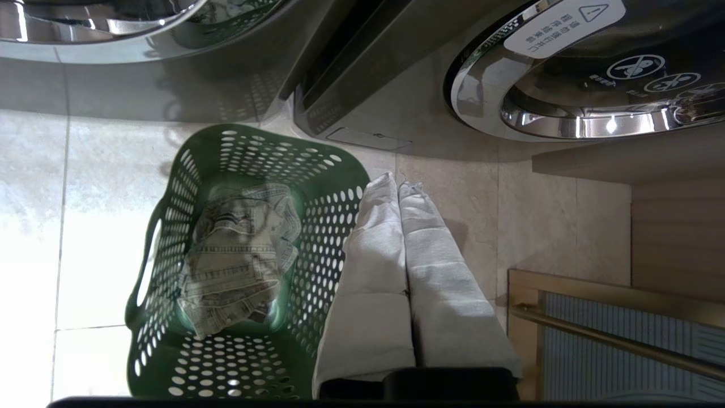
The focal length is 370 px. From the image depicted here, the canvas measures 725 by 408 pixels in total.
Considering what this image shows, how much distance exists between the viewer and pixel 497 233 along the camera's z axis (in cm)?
108.1

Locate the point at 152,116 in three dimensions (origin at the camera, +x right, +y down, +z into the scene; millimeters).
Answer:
(-395, -170, 699)

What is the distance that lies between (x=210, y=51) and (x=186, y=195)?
0.24 m

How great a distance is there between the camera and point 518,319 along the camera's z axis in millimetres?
1049

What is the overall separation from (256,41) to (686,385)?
0.94 meters

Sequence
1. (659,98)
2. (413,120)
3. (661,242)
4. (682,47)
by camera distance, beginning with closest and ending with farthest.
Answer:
(682,47), (659,98), (413,120), (661,242)

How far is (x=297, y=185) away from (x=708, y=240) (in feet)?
4.18

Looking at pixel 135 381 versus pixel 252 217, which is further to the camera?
pixel 252 217

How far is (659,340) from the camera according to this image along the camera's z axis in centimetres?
73.1

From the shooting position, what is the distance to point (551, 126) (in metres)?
0.60

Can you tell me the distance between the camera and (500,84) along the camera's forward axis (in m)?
0.45

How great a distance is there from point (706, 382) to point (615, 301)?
0.618ft

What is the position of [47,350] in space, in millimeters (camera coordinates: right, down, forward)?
(-560, 260, 658)

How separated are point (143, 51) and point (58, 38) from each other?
0.07 m

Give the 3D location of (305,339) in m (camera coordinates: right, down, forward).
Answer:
(-0.104, 0.253, 0.698)

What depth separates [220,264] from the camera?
0.69 metres

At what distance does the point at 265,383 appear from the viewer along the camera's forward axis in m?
0.59

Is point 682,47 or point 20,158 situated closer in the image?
point 682,47

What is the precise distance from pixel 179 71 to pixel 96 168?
0.37m

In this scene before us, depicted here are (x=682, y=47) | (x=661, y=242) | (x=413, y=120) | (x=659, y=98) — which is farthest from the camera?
(x=661, y=242)

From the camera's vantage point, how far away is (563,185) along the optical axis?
3.943ft

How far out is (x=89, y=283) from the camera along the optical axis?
689mm
